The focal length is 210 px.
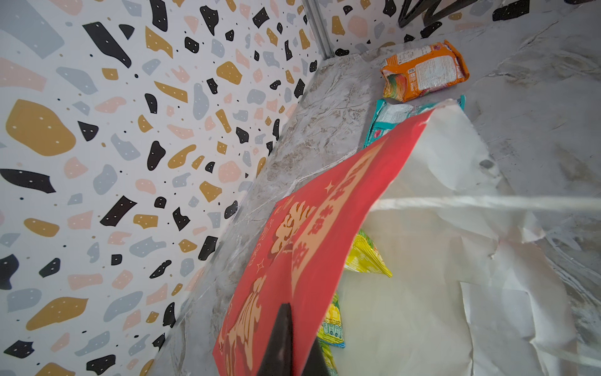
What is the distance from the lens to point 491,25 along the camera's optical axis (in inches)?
17.29

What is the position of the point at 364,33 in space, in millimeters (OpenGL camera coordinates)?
(188, 422, -585)

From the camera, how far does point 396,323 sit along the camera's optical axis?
243 millimetres

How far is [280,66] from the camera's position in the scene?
0.56m

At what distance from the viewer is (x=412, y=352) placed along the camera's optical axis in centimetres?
22.4

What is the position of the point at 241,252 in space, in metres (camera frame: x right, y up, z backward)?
(-0.116, -0.111, -0.443)

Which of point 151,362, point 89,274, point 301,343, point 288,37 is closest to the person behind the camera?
point 301,343

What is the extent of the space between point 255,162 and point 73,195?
0.34m

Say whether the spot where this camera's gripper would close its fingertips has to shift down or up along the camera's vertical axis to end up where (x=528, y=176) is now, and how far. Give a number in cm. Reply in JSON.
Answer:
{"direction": "up", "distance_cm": 7.5}

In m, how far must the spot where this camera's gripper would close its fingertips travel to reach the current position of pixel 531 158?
0.39

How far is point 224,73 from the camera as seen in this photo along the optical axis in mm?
449

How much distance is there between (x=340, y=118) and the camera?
0.50 m

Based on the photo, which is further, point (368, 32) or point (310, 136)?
point (368, 32)

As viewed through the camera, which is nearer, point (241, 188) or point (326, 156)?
point (326, 156)

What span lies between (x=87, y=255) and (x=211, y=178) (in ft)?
0.77

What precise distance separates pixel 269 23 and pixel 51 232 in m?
0.56

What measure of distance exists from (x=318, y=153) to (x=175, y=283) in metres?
0.41

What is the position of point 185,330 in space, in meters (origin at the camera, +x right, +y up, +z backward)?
(-0.220, -0.249, -0.413)

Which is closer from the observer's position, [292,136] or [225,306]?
[225,306]

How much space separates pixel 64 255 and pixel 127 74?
0.27 meters

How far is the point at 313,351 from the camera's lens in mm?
66

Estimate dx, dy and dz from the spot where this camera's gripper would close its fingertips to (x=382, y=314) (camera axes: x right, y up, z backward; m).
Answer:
(0.103, -0.083, -0.157)

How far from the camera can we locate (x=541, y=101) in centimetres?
31.7

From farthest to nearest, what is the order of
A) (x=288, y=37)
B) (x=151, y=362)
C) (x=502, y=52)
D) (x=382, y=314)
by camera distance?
(x=288, y=37), (x=151, y=362), (x=502, y=52), (x=382, y=314)

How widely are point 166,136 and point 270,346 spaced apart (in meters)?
0.42

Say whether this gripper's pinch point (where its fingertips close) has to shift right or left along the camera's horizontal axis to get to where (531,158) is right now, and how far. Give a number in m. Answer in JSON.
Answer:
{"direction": "right", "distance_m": 0.323}

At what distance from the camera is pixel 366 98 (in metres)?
0.49
